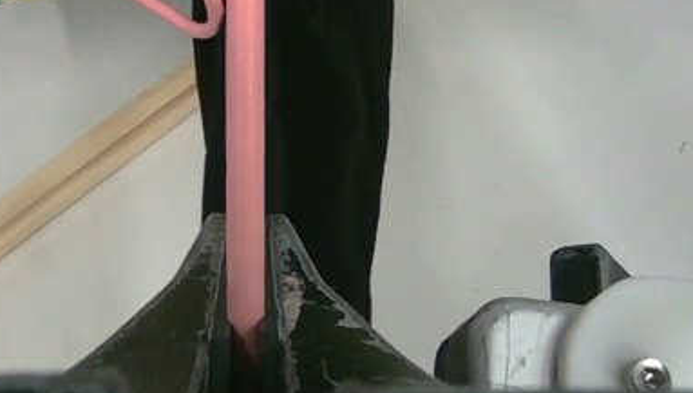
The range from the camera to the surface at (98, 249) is 0.53 m.
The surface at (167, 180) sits 0.55 m from the camera.
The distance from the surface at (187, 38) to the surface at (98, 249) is 0.18 m.
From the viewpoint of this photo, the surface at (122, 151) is 0.54 m away.
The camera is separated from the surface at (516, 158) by 0.54 m.
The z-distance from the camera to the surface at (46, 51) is 0.60 m.
